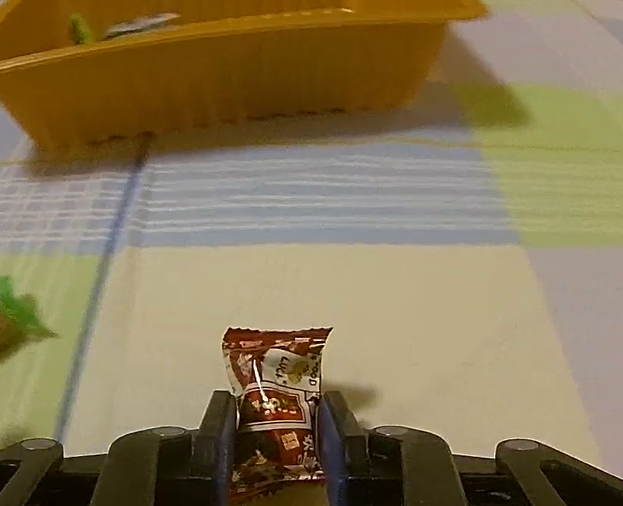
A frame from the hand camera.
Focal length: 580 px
Which of the spot at (513, 368) and the spot at (360, 242) is at the front, depth-wise?
spot at (513, 368)
The spot at (408, 139) is how far from the camera (mm)? Number only.
302
Give the depth of the spot at (301, 146) relative to the camera. Report lengths in mm. Number only.
299
Depth reading at the spot at (608, 293) (mm)? Number only.
221
Give me the depth of the spot at (618, 423). Report lengths in mm. Number only.
177
how far away is the spot at (505, 116) from the camera in this shot
Report lengths in mm. Number only.
320
